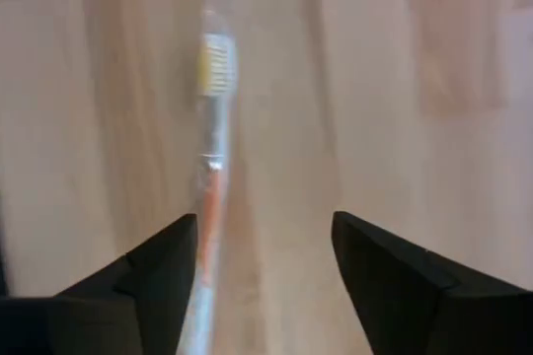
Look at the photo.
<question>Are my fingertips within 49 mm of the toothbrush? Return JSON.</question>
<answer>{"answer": false}</answer>
